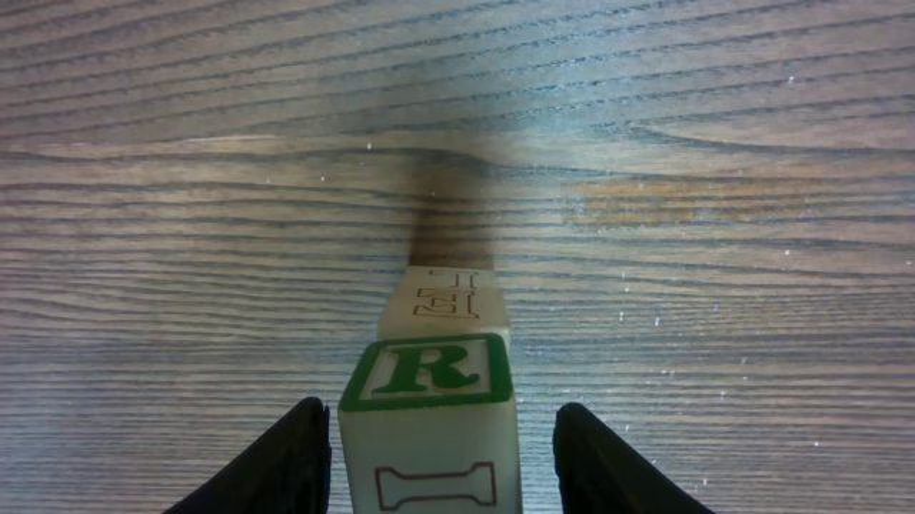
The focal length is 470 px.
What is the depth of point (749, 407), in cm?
16.9
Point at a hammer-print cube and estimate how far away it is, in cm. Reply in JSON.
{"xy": [426, 404], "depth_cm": 7.6}
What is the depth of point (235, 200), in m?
0.158
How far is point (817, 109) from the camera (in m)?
0.147
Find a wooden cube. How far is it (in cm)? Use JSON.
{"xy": [446, 301], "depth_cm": 11.8}
